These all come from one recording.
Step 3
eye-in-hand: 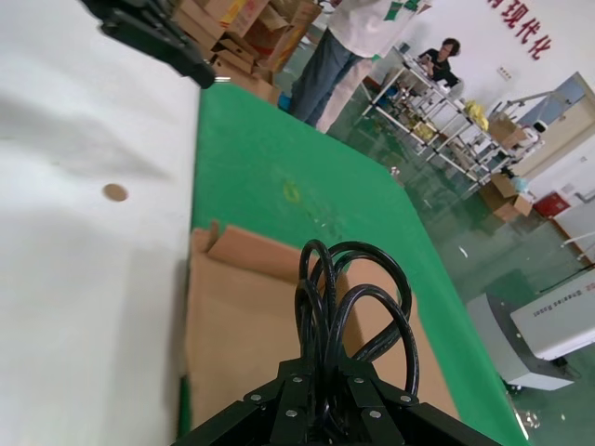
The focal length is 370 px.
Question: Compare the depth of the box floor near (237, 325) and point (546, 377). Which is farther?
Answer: point (546, 377)

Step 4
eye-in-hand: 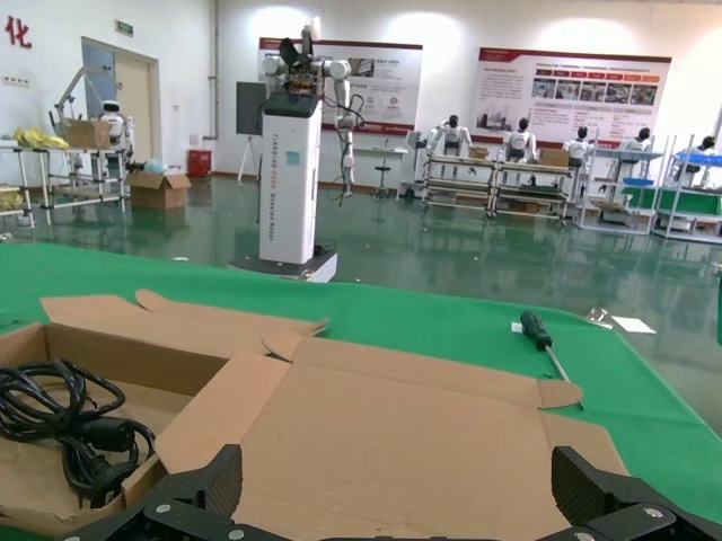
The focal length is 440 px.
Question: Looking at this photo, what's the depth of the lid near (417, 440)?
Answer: approximately 0.34 meters

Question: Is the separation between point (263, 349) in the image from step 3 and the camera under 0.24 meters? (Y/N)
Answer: N

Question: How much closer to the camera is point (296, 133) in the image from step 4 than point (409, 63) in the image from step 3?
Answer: 1.61 meters

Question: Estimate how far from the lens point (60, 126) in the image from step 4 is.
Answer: approximately 5.04 meters

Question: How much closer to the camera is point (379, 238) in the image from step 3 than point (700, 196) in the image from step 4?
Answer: 4.22 meters

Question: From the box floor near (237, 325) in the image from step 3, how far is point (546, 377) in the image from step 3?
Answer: approximately 2.30 meters

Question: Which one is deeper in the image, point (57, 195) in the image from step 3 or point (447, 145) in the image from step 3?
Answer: point (447, 145) in the image from step 3

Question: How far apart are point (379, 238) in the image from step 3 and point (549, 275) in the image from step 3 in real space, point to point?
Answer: approximately 4.85 meters

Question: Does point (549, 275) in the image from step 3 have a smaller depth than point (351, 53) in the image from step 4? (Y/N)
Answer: Y

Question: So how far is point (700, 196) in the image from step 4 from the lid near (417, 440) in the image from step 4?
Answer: approximately 6.03 meters

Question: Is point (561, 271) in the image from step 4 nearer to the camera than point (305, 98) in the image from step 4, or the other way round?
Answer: point (305, 98) in the image from step 4

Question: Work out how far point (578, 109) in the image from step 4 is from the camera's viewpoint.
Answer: approximately 5.96 meters

